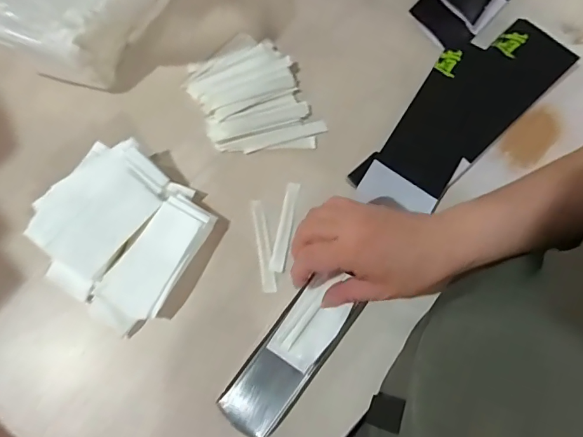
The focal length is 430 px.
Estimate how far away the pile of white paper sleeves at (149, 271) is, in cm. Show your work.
Endpoints: (34, 201), (162, 307)
True span ≈ 15.4 cm
Apparent span = √((162 − 34)² + (307 − 201)²) = 166 px
Depth = focal length × true span ÷ apparent span = 430 × 15.4 ÷ 166 = 39.9 cm
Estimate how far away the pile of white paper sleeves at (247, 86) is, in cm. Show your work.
Endpoints: (239, 34), (298, 148)
True span ≈ 13.5 cm
Apparent span = √((298 − 239)² + (148 − 34)²) = 128 px
Depth = focal length × true span ÷ apparent span = 430 × 13.5 ÷ 128 = 45.4 cm
